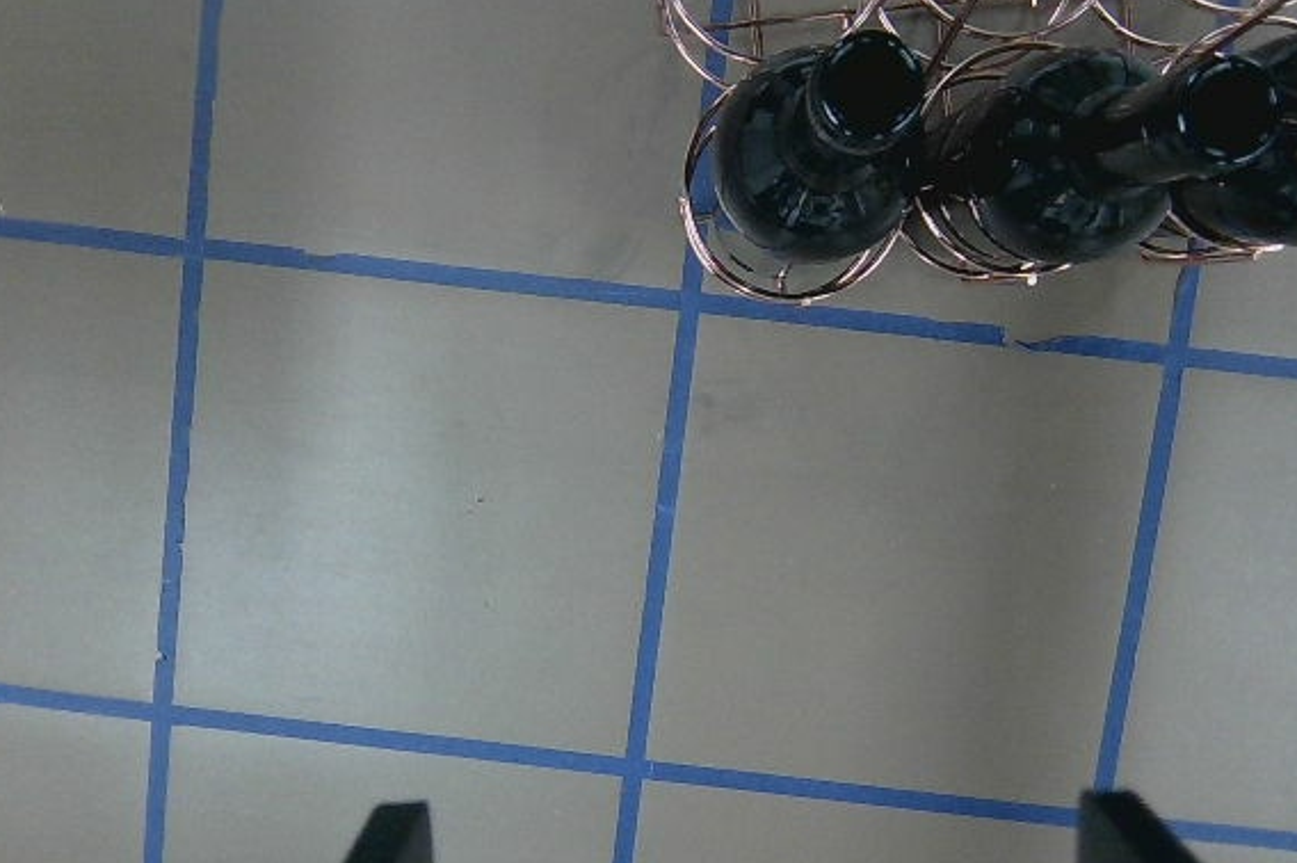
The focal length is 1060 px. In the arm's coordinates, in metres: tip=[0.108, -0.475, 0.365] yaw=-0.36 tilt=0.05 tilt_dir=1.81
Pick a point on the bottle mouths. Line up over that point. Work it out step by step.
Bottle mouths: pixel (868, 92)
Spot straight below the gripper: (717, 508)
Error right in the image ≈ 0.034 m
Error up in the image ≈ 0.136 m
Image right, in the arm's axes = (cos(yaw), sin(yaw)) = (cos(-0.36), sin(-0.36)) = (0.936, -0.352)
Image up, in the arm's axes = (-sin(yaw), cos(yaw)) = (0.352, 0.936)
Move = error right × image right + error up × image up = 0.034 × (0.936, -0.352) + 0.136 × (0.352, 0.936) = (0.080, 0.115) m
Goal = tip + move = (0.108, -0.475) + (0.080, 0.115) = (0.188, -0.360) m
Distance to move = √(0.080² + 0.115²) = 0.140 m
Lined up to begin with (within 0.02 m)? 0.140 ≥ 0.02, so no
